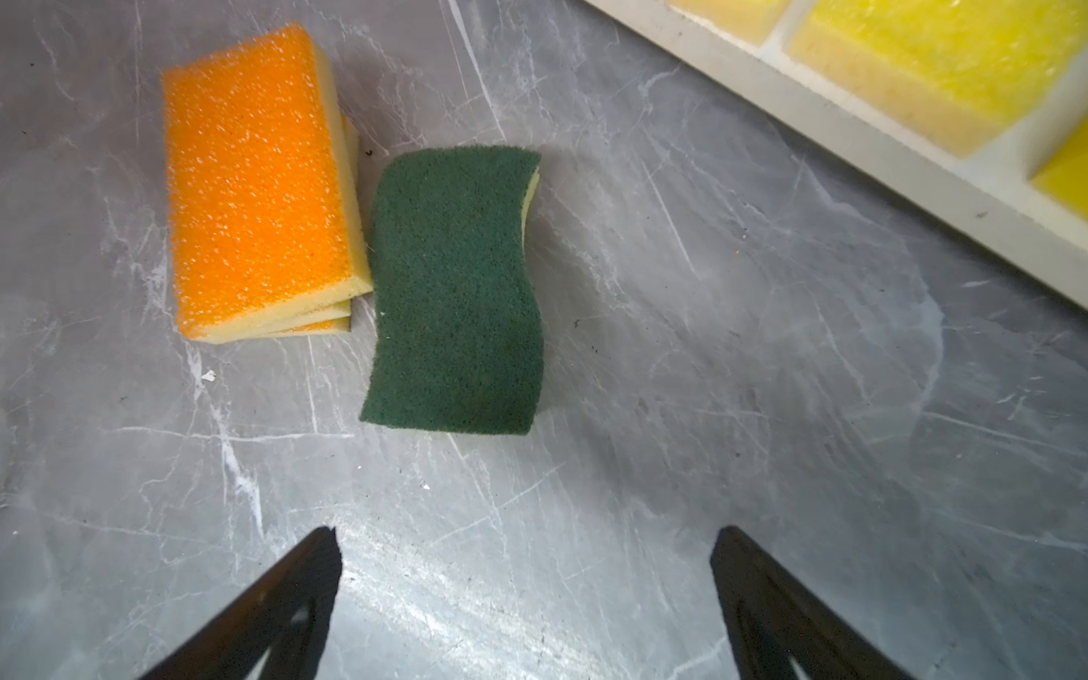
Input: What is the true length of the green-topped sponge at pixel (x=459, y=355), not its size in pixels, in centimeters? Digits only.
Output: 11.0
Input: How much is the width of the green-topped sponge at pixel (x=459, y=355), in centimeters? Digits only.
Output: 6.5
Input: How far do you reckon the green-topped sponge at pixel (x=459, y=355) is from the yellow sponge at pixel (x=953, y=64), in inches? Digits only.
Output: 7.0
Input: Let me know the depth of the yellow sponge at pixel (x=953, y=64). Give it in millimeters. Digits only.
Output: 114
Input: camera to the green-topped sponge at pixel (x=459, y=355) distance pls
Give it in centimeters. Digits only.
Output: 14.5
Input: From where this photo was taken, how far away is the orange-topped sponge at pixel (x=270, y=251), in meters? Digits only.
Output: 0.147
